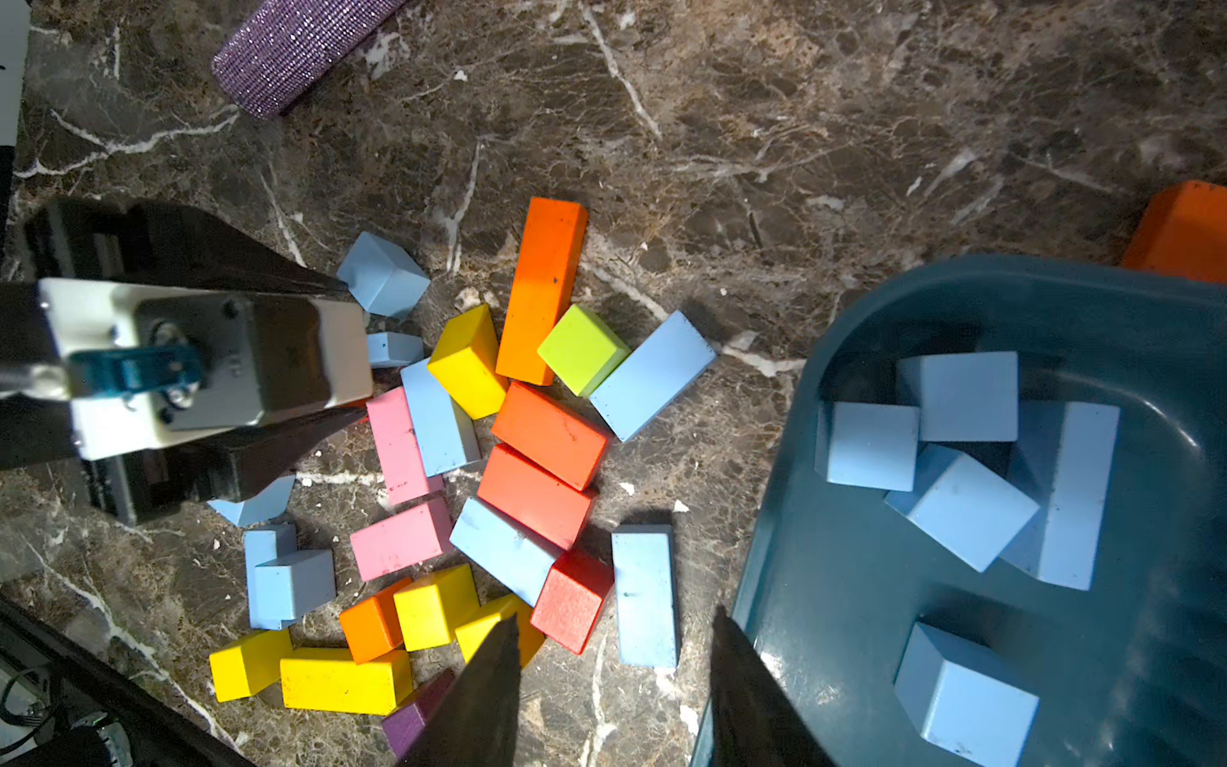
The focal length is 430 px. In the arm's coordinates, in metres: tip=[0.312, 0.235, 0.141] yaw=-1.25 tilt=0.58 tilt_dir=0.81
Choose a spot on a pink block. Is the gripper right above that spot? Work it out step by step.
Pink block: at (406, 539)
Spot straight below the gripper: (684, 513)
Offset right in the image ≈ -0.158 m
Offset up in the image ≈ -0.021 m
Image right, in the arm's axes = (cos(yaw), sin(yaw)) = (cos(-1.25), sin(-1.25)) = (0.315, -0.949)
Image up, in the arm's axes = (-sin(yaw), cos(yaw)) = (0.949, 0.315)
Move = offset right × image right + offset up × image up = -0.158 × (0.315, -0.949) + (-0.021) × (0.949, 0.315) = (-0.070, 0.143) m
New position = tip + move = (0.312, 0.235) + (-0.070, 0.143) = (0.242, 0.378) m
Length of the move = √((-0.070)² + 0.143²) = 0.159 m
Lined up (within 0.02 m)? 0.159 ≥ 0.02, so no
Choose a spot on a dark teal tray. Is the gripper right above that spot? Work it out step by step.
Dark teal tray: at (820, 552)
Spot straight below the gripper: (684, 513)
Offset right in the image ≈ 0.062 m
Offset up in the image ≈ -0.011 m
Image right, in the arm's axes = (cos(yaw), sin(yaw)) = (cos(-1.25), sin(-1.25)) = (0.315, -0.949)
Image up, in the arm's axes = (-sin(yaw), cos(yaw)) = (0.949, 0.315)
Move = offset right × image right + offset up × image up = 0.062 × (0.315, -0.949) + (-0.011) × (0.949, 0.315) = (0.009, -0.062) m
New position = tip + move = (0.312, 0.235) + (0.009, -0.062) = (0.321, 0.173) m
Length of the move = √(0.009² + (-0.062)²) = 0.063 m
Lined up (within 0.02 m)? 0.063 ≥ 0.02, so no
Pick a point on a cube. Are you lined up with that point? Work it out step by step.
Cube: at (969, 707)
Spot straight below the gripper: (684, 513)
Offset right in the image ≈ 0.107 m
Offset up in the image ≈ -0.052 m
Image right, in the arm's axes = (cos(yaw), sin(yaw)) = (cos(-1.25), sin(-1.25)) = (0.315, -0.949)
Image up, in the arm's axes = (-sin(yaw), cos(yaw)) = (0.949, 0.315)
Move = offset right × image right + offset up × image up = 0.107 × (0.315, -0.949) + (-0.052) × (0.949, 0.315) = (-0.016, -0.118) m
New position = tip + move = (0.312, 0.235) + (-0.016, -0.118) = (0.296, 0.117) m
Length of the move = √((-0.016)² + (-0.118)²) = 0.119 m
Lined up (within 0.02 m)? 0.119 ≥ 0.02, so no
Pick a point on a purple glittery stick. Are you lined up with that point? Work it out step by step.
Purple glittery stick: at (296, 36)
Spot straight below the gripper: (684, 513)
Offset right in the image ≈ -0.220 m
Offset up in the image ≈ 0.251 m
Image right, in the arm's axes = (cos(yaw), sin(yaw)) = (cos(-1.25), sin(-1.25)) = (0.315, -0.949)
Image up, in the arm's axes = (-sin(yaw), cos(yaw)) = (0.949, 0.315)
Move = offset right × image right + offset up × image up = -0.220 × (0.315, -0.949) + 0.251 × (0.949, 0.315) = (0.169, 0.288) m
New position = tip + move = (0.312, 0.235) + (0.169, 0.288) = (0.481, 0.523) m
Length of the move = √(0.169² + 0.288²) = 0.334 m
Lined up (within 0.02 m)? 0.334 ≥ 0.02, so no
